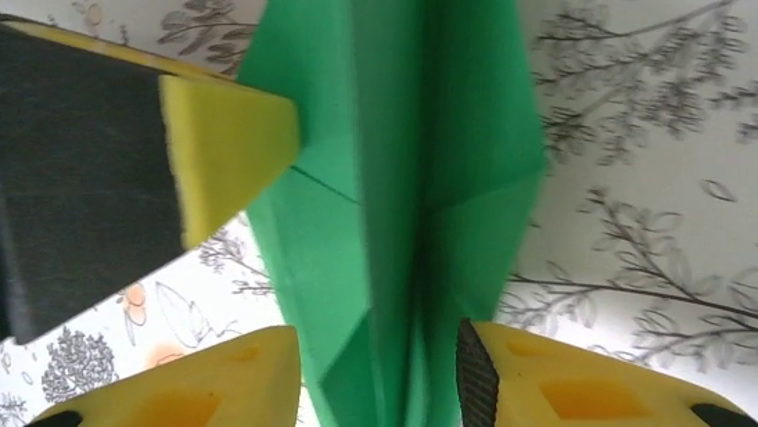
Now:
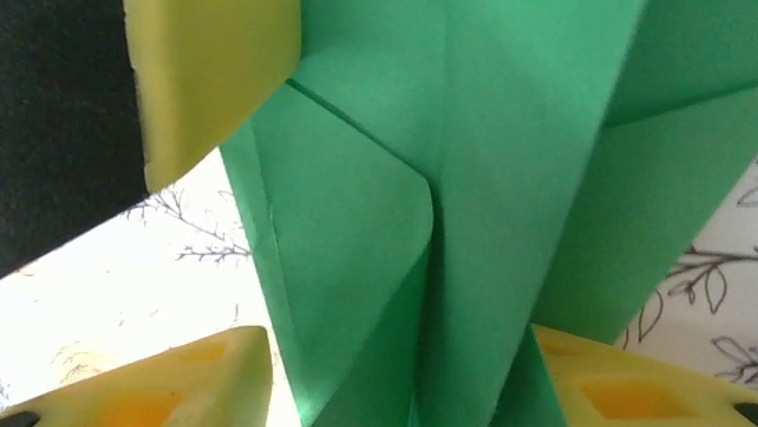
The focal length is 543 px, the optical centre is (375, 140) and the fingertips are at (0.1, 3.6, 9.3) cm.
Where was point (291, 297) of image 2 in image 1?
[304, 322]
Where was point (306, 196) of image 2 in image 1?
[311, 248]
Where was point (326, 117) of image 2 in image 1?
[319, 189]
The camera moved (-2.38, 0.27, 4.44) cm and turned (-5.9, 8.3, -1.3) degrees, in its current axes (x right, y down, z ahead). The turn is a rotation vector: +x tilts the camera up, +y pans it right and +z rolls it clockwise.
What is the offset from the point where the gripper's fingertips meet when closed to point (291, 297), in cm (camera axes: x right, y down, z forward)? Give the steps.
In image 1: (304, 322)
Lens distortion: small
With the camera's turn undone = (304, 322) rotated by (5.9, -8.3, 1.3) degrees = (222, 264)
Shift in x = 222 - 291 = -69 px
Pixels from centre = 222 - 375 = -153 px
Depth = (focal length * move right - pixels from centre * move ahead) / shift = (543 * (-2.38) - (-153) * 4.44) / (-69) = (-1292.34 - (-679.32)) / (-69) = -613.02 / (-69) = 8.9 cm
Right of the camera = (x - centre x) * depth / focal length = (291 - 375) * 8.9 / 543 = -1.4 cm
Down from the camera = (y - centre y) * depth / focal length = (297 - 140) * 8.9 / 543 = 2.6 cm
Offset = (right, down, depth) - fingertips = (-1.4, 2.6, 8.9) - (0.1, 3.6, 9.3) = (-1.5, -1.0, -0.4) cm
Between the fingers? maybe
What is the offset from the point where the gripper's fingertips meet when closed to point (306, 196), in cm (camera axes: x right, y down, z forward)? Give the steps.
In image 1: (311, 248)
Lens distortion: small
With the camera's turn undone = (311, 248) rotated by (5.9, -8.3, 1.3) degrees = (229, 191)
Shift in x = 229 - 306 = -77 px
Pixels from centre = 229 - 375 = -146 px
Depth = (focal length * move right - pixels from centre * move ahead) / shift = (543 * (-2.38) - (-146) * 4.44) / (-77) = (-1292.34 - (-648.24)) / (-77) = -644.1 / (-77) = 8.4 cm
Right of the camera = (x - centre x) * depth / focal length = (306 - 375) * 8.4 / 543 = -1.1 cm
Down from the camera = (y - centre y) * depth / focal length = (196 - 140) * 8.4 / 543 = 0.9 cm
Offset = (right, down, depth) - fingertips = (-1.1, 0.9, 8.4) - (0.1, 3.6, 9.3) = (-1.2, -2.7, -0.9) cm
Between the fingers? no
